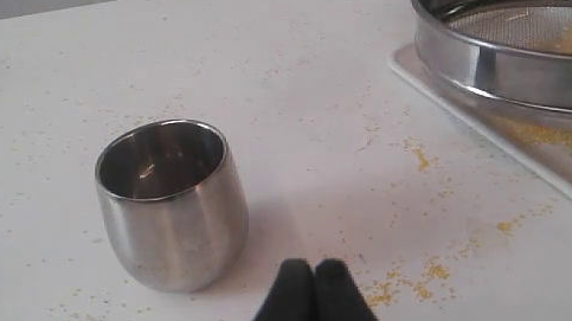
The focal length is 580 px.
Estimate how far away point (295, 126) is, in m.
0.43
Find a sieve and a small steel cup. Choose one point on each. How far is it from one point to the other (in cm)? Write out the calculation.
Sieve: pixel (492, 7), depth ≈ 52.1 cm
Small steel cup: pixel (200, 237), depth ≈ 28.1 cm
Offset across the image ≈ 27.4 cm
Depth offset = 52.1 − 28.1 = 24.0 cm
Straight-line distance = √(offset across the image² + depth offset²) = √(27.4² + 24.0²) = 36.4 cm
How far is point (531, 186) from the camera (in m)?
0.36
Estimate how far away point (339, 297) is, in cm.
9.8
